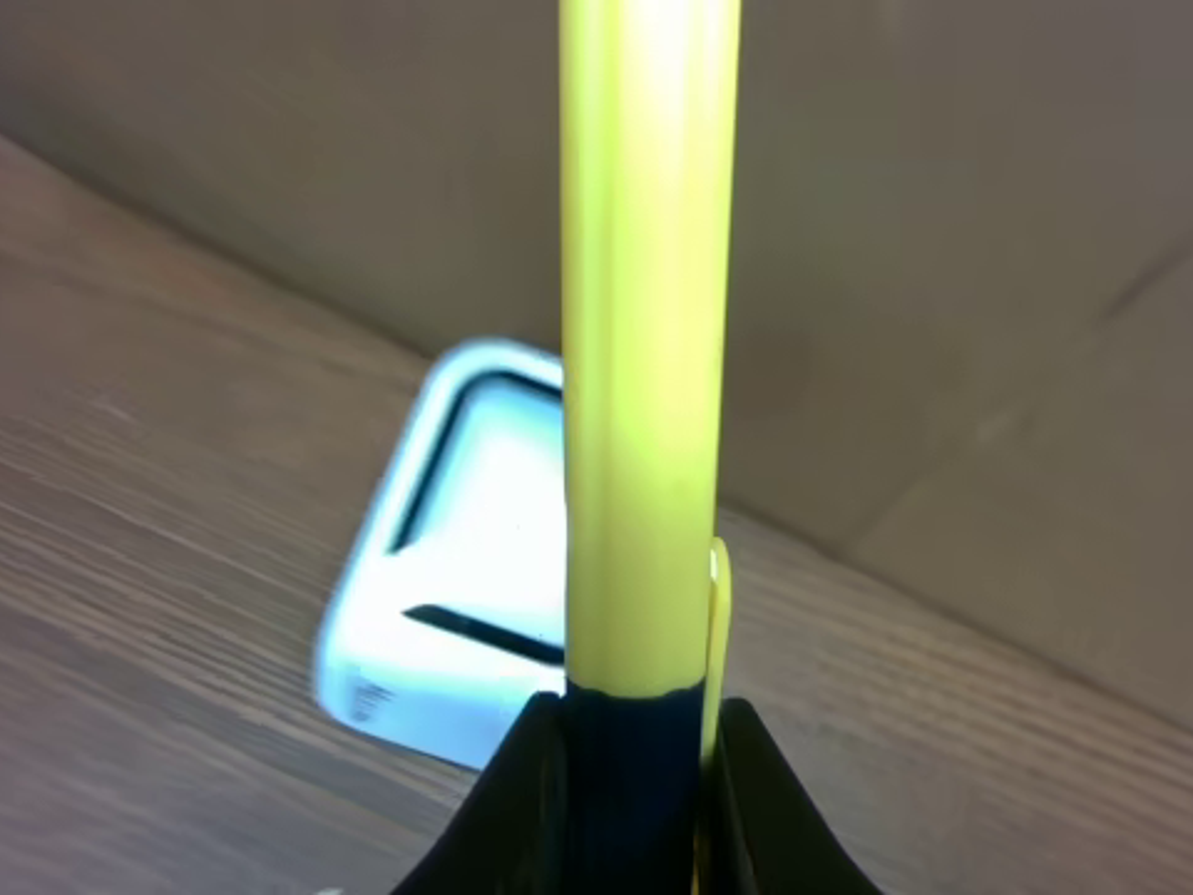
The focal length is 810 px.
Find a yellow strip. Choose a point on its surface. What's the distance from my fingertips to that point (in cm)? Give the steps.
Where the fingertips would meet: pixel (650, 740), depth ~ 9.5 cm
Yellow strip: pixel (644, 48), depth ~ 5.8 cm
Ahead = object depth - fingertip depth = 5.8 - 9.5 = -3.7 cm
Right of the fingertips ~ 0.0 cm
Down from the fingertips ~ -6.3 cm
Straight-line distance = sqrt(ahead**2 + right**2 + down**2) = sqrt((-3.7)**2 + 0.0**2 + (-6.3)**2) = 7.3 cm
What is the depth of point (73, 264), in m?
0.341
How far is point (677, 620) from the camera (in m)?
0.071
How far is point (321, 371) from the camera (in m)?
0.349
